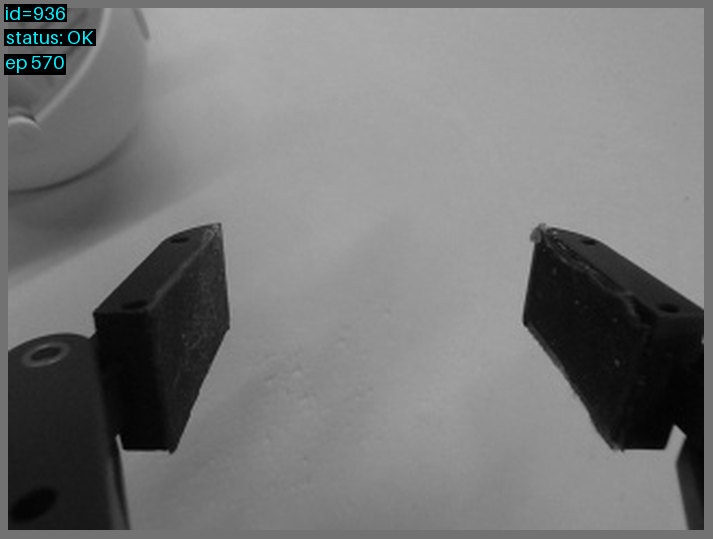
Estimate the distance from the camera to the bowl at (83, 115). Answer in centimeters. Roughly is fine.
Close to 13 cm.

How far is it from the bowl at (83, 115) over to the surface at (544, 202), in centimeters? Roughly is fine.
Roughly 17 cm.

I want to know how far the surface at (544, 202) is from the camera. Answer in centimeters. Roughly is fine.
It's roughly 20 cm from the lens.

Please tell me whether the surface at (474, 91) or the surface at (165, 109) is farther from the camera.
The more distant is the surface at (474, 91).

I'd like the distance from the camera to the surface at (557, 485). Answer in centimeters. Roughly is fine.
15 cm, roughly.

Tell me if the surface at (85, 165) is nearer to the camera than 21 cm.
Yes.

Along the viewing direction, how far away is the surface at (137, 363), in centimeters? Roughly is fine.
Depth: 7 cm.

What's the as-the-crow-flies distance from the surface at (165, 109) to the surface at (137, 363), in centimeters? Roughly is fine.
Close to 15 cm.

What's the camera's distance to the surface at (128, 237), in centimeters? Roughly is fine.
Somewhere near 16 cm.

